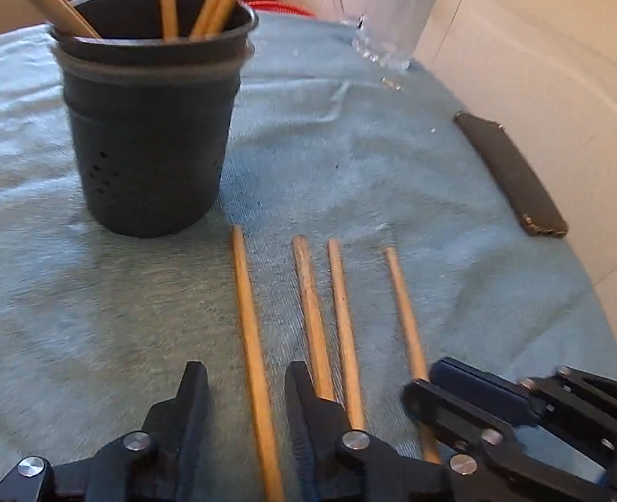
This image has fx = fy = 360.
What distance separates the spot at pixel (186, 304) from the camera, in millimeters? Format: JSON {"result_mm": 148}
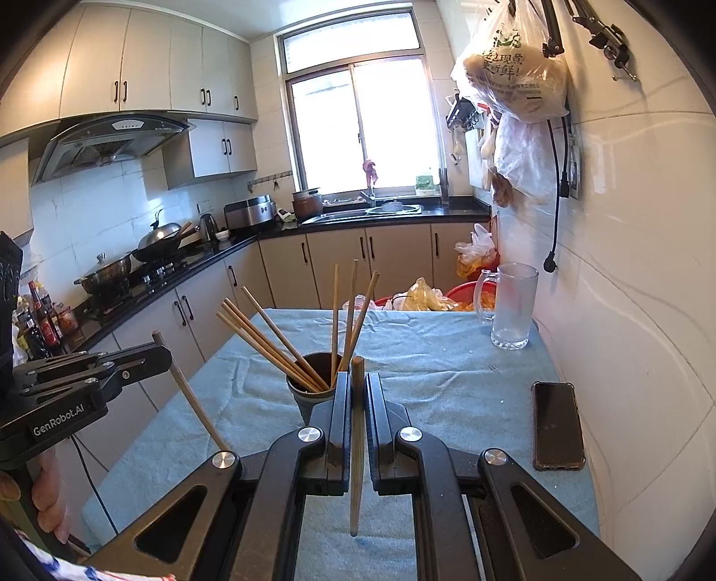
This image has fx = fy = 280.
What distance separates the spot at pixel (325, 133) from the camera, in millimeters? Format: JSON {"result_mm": 1860}
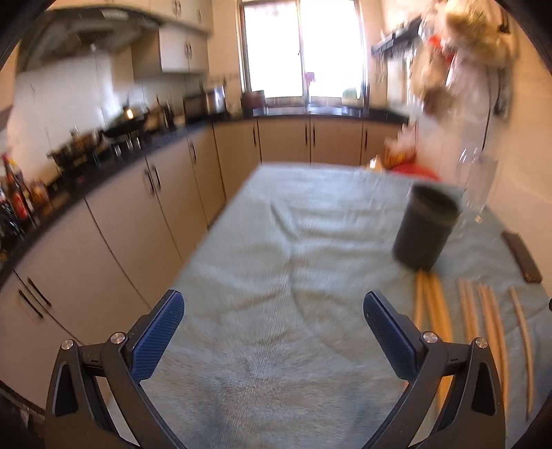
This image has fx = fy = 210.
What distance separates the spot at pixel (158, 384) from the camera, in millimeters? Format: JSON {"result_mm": 142}
